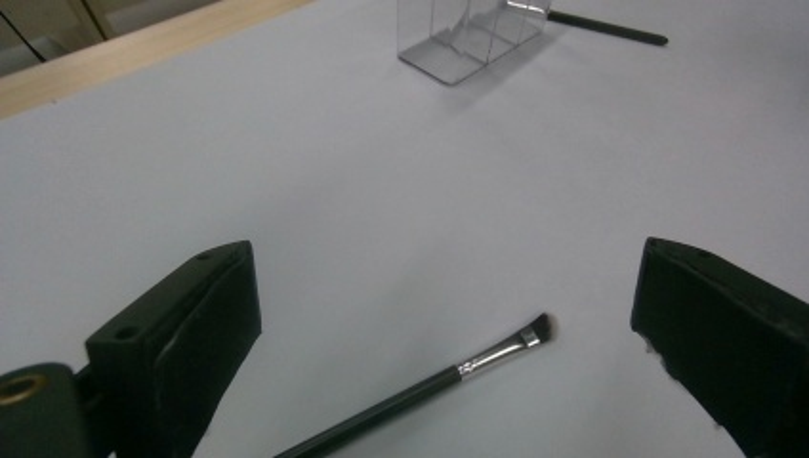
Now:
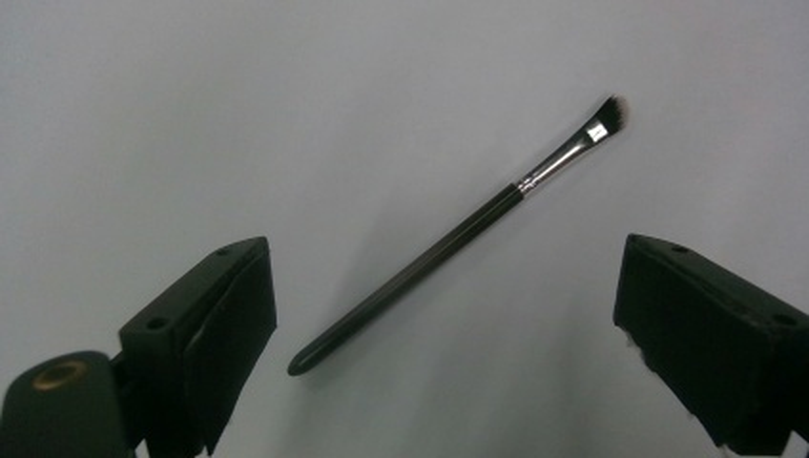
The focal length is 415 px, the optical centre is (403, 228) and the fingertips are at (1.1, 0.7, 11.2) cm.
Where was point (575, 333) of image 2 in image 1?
out of view
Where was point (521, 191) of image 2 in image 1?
[460, 373]
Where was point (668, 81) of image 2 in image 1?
[591, 311]
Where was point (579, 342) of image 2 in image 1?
out of view
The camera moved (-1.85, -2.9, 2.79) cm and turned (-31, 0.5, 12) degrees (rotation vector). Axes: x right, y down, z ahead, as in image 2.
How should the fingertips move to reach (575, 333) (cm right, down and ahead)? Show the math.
In image 1: out of view, so can't triangulate
Depth ≈ 14.8 cm
Right of the camera = (x − centre x) × depth / focal length = (575 − 403) × 14.8 / 415 = 6.1 cm
Down from the camera = (y − centre y) × depth / focal length = (333 − 228) × 14.8 / 415 = 3.7 cm
Offset = (right, down, depth) − fingertips = (6.1, 3.7, 14.8) − (1.1, 0.7, 11.2) = (5.0, 3.0, 3.6) cm
If I closed now, would that point be between the fingertips? no
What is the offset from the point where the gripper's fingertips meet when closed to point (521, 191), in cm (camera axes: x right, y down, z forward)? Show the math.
In image 1: (460, 373)
Lens distortion: small
With the camera's turn undone = (460, 373) rotated by (31, -0.5, -12) degrees = (459, 129)
Parallax in x = 459 − 521 = -62 px
Pixels from centre = 459 − 403 = 56 px
Depth = (focal length × move right − pixels from centre × move ahead) / parallax = (415 × (-1.85) − 56 × 2.79) / (-62) = (-767.75 − 156.24) / (-62) = -923.99 / (-62) = 14.9 cm
Right of the camera = (x − centre x) × depth / focal length = (521 − 403) × 14.9 / 415 = 4.2 cm
Down from the camera = (y − centre y) × depth / focal length = (191 − 228) × 14.9 / 415 = -1.3 cm
Offset = (right, down, depth) − fingertips = (4.2, -1.3, 14.9) − (1.1, 0.7, 11.2) = (3.1, -2.0, 3.7) cm
If I closed now, would that point be between the fingertips? no
